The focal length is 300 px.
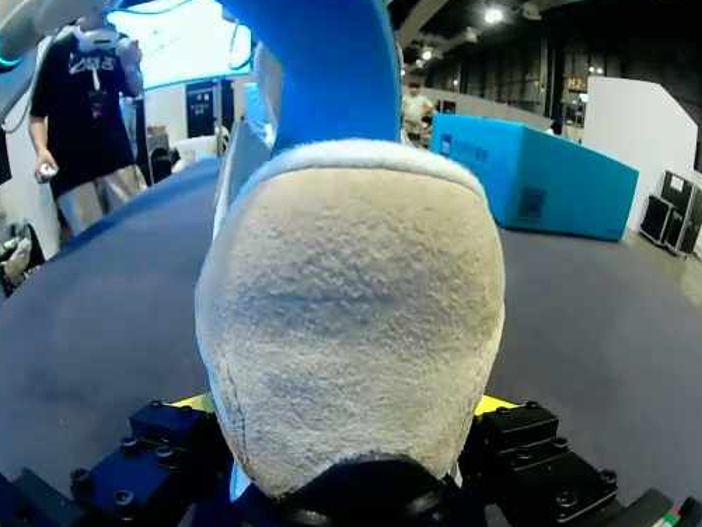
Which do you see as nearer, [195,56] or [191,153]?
[195,56]

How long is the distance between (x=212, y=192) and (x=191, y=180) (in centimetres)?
16.2

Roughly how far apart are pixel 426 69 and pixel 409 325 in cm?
743.8

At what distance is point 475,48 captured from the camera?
526.1cm

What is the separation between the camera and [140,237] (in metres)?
0.30

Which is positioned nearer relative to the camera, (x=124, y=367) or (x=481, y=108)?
(x=124, y=367)

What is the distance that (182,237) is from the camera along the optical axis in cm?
30.0

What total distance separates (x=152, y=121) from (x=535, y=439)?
4.87 m

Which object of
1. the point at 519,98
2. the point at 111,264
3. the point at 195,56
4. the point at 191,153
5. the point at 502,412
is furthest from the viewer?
the point at 519,98

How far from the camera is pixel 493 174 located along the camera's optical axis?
1.225ft

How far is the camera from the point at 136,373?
0.440 ft

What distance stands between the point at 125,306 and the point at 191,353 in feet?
0.31

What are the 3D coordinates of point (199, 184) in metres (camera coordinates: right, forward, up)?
(-0.302, 0.523, 0.163)

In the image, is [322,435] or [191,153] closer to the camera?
[322,435]

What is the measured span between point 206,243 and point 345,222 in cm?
28.3

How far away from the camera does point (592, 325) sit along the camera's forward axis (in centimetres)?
18.5

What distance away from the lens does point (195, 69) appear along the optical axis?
136.0cm

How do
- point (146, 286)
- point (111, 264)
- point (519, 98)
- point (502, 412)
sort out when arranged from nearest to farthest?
point (502, 412) < point (146, 286) < point (111, 264) < point (519, 98)

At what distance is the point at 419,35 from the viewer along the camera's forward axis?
5.17m

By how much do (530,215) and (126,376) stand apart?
0.46 m

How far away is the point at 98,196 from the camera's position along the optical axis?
0.77 meters

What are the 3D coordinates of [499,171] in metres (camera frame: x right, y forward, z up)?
(0.206, 0.360, 0.130)

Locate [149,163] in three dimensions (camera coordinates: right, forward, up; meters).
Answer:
(-1.972, 2.293, 1.023)
